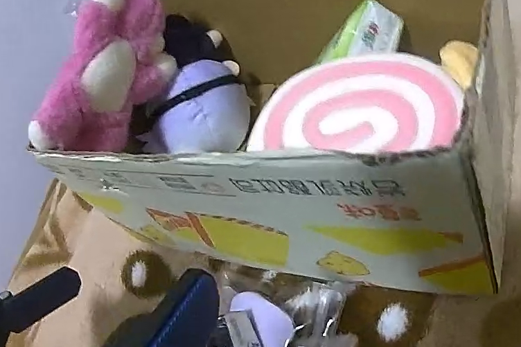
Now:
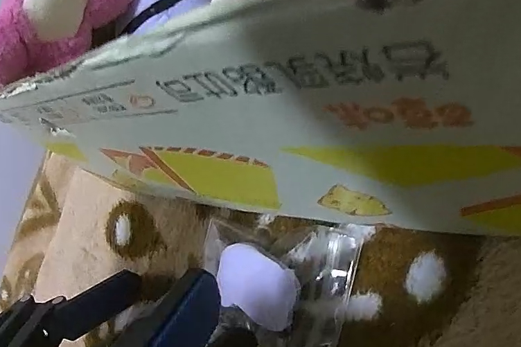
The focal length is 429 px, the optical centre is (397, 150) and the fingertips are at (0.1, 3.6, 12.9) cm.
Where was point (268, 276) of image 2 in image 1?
[271, 318]
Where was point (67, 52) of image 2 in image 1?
[114, 123]
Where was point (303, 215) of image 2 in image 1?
[301, 273]
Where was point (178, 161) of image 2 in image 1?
[215, 225]
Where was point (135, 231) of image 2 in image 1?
[150, 276]
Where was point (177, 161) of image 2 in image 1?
[214, 225]
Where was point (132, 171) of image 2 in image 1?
[165, 227]
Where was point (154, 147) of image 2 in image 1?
[200, 213]
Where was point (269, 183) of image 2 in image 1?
[284, 247]
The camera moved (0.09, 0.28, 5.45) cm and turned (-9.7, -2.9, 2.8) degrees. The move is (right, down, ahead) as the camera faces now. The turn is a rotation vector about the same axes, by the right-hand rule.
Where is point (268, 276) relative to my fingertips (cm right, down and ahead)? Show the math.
In image 1: (271, 318)
Lens distortion: too large to triangulate
Depth ≈ 15.5 cm
Right of the camera ≈ -5.0 cm
Down from the camera ≈ 4.9 cm
From the fingertips = (right, down, depth) − fingertips = (-5.0, 4.9, 15.5) − (0.1, 3.6, 12.9) = (-5.1, 1.3, 2.6) cm
Between the fingers? no
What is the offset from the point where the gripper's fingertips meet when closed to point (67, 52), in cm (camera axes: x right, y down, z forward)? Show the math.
In image 1: (114, 123)
Lens distortion: too large to triangulate
Depth ≈ 14.4 cm
Right of the camera ≈ -14.6 cm
Down from the camera ≈ -4.3 cm
From the fingertips = (right, down, depth) − fingertips = (-14.6, -4.3, 14.4) − (0.1, 3.6, 12.9) = (-14.7, -7.9, 1.5) cm
Between the fingers? no
